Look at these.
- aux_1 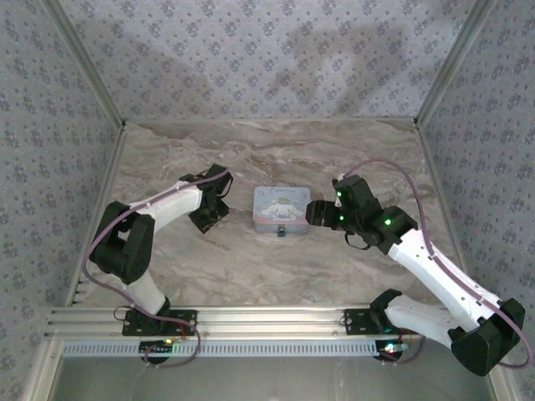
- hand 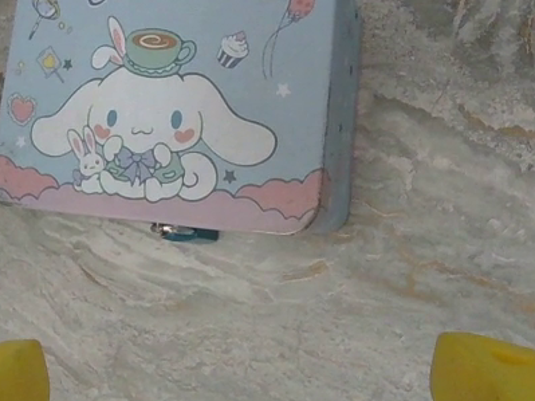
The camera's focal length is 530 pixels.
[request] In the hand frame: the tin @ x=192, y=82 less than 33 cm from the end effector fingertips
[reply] yes
